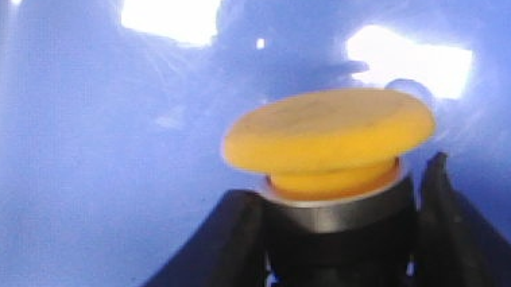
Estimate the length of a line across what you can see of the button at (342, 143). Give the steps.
True size: about 3.7 cm
Opposite edges: (225, 158), (433, 132)
Apparent size = sqrt((433 - 225)^2 + (158 - 132)^2) = 210 px
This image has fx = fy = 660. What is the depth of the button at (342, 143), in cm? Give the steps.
Depth = focal length * true size / apparent size = 660 * 3.7 / 210 = 11.6 cm
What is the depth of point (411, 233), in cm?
11.5
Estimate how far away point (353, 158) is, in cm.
10.6
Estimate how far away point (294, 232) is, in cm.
10.8
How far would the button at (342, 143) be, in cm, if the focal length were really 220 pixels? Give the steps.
Depth = focal length * true size / apparent size = 220 * 3.7 / 210 = 3.9 cm
